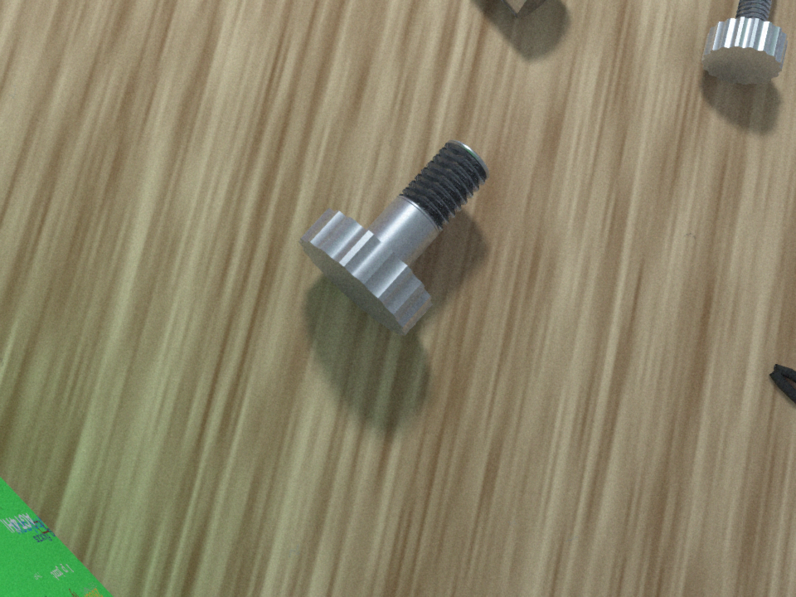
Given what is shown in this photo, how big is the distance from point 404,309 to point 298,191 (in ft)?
0.236

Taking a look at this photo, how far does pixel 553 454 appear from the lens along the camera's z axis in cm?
31.6

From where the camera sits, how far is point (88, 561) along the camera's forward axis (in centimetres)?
29.7

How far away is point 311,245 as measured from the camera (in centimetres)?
28.3

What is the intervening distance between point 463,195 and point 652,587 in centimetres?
15.4

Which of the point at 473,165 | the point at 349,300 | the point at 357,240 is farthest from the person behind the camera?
the point at 349,300

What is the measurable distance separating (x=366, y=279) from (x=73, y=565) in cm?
13.6

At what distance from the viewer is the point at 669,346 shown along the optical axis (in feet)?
1.068

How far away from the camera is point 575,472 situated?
315mm

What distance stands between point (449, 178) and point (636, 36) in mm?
110

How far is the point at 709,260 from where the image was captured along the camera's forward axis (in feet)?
1.089

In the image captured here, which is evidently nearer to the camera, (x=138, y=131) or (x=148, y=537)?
(x=148, y=537)

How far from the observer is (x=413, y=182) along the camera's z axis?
298mm

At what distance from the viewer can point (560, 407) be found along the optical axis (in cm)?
31.9

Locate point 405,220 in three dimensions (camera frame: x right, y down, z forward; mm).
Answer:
(2, -26, 290)

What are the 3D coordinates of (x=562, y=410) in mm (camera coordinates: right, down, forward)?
(60, 40, 319)

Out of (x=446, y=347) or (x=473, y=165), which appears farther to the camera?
(x=446, y=347)

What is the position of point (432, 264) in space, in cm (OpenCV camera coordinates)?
(1.3, -1.2, 32.3)

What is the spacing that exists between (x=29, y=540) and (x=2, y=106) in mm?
155

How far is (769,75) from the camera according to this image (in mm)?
331

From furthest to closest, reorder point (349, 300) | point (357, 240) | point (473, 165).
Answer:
point (349, 300), point (473, 165), point (357, 240)
